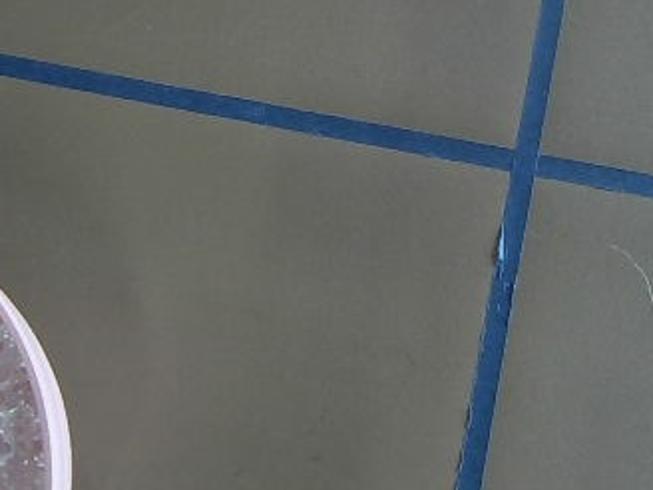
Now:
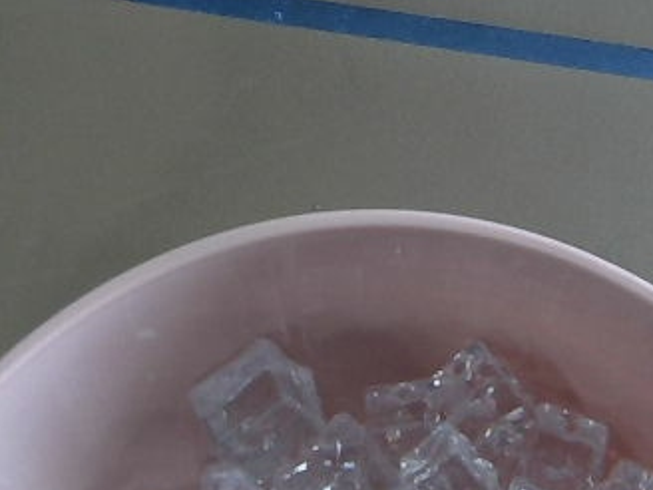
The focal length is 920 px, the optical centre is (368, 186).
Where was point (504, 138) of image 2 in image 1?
[34, 140]
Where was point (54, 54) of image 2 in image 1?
out of view
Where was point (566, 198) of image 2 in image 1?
[70, 183]
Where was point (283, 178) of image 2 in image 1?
out of view
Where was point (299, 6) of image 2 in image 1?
out of view
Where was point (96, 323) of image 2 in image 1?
out of view
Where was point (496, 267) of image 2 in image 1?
out of view
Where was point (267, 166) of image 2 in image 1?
out of view
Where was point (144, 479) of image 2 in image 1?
out of view
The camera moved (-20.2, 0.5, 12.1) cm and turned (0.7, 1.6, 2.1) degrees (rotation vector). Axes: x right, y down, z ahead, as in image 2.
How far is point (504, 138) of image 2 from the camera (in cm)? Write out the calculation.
Match in image 1: (34, 140)
Lens distortion: small
Corrected for the turn = (34, 140) rotated by (-0.7, -1.6, -2.1) degrees = (4, 164)
Disparity in x = 4 - 504 = -500 px
Pixels from centre = 4 - 368 = -364 px
Depth = (focal length * move right - pixels from centre * move ahead) / disparity = (920 * (-20.2) - (-364) * 12.1) / (-500) = (-18584 - (-4404.4)) / (-500) = -14179.6 / (-500) = 28.4 cm
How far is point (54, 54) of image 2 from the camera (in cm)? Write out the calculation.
Match in image 1: out of view, so can't triangulate
Estimated depth ≈ 29.0 cm
